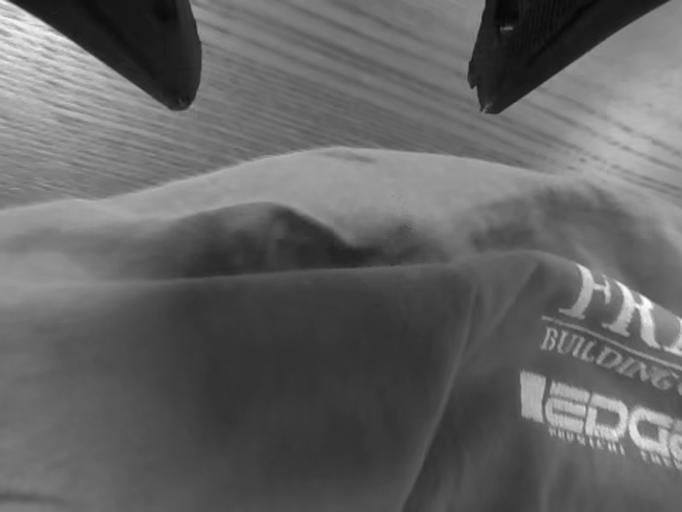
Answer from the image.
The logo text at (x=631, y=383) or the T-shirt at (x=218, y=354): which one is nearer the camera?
Closer: the T-shirt
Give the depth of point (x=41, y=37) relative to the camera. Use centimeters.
13.7 centimetres from the camera.
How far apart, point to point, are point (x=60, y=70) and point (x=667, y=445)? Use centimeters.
I get 23.4 centimetres.
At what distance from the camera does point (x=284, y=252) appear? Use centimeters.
That's 12.0 centimetres.
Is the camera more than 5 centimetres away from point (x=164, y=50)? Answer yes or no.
yes
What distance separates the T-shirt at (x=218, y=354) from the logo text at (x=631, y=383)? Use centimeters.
Just about 13.8 centimetres.
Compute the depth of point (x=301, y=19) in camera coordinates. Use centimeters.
Depth: 16.6 centimetres.
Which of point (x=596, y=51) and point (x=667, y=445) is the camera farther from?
Point (x=596, y=51) is the farther one.
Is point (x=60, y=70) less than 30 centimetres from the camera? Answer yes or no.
yes
